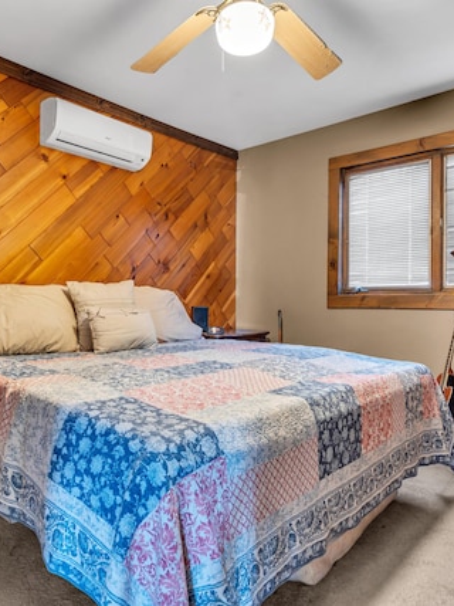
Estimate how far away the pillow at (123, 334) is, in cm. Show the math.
Endpoints: (90, 333), (154, 324)
Physical size ≈ 35.7 cm
Size in the image = √((154 - 90)² + (333 - 324)²) = 65 px
Focal length ≈ 450 px
Distance from the camera = focal length · physical size / size in the image = 450 · 35.7 / 65 = 247.2 cm
